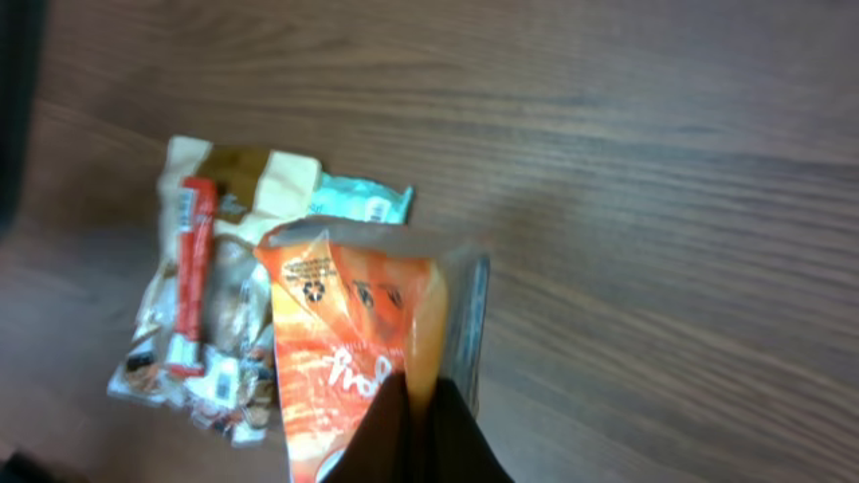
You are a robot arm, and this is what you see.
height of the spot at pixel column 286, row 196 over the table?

2 cm

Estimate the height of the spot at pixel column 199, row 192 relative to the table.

4 cm

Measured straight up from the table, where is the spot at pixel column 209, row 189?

4 cm

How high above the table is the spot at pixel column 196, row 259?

4 cm

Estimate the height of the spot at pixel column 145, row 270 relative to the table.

0 cm

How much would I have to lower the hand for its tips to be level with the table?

21 cm

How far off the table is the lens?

30 cm

